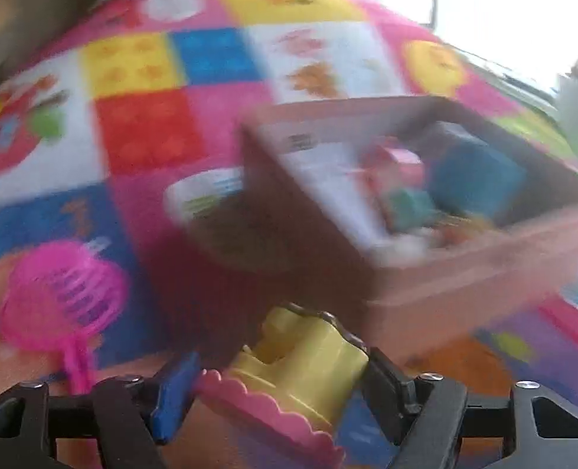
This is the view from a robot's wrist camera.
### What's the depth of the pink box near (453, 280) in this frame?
0.19 meters.

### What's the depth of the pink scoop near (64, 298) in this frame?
0.21 meters.

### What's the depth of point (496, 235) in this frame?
0.19 meters.

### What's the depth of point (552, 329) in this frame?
0.23 meters.

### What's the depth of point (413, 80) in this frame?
0.58 meters.

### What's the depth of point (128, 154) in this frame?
0.37 meters.

